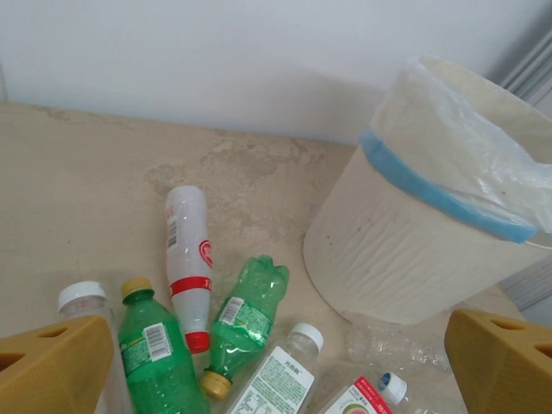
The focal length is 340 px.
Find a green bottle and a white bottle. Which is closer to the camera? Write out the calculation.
Green bottle: at (242, 325), depth ≈ 35.2 cm
White bottle: at (188, 245), depth ≈ 39.4 cm
Depths: 35.2 < 39.4
Closer to the camera: green bottle
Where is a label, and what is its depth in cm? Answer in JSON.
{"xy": [280, 384], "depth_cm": 33.8}
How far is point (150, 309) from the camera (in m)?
0.33
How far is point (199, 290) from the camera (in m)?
0.37
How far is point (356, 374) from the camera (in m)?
0.40
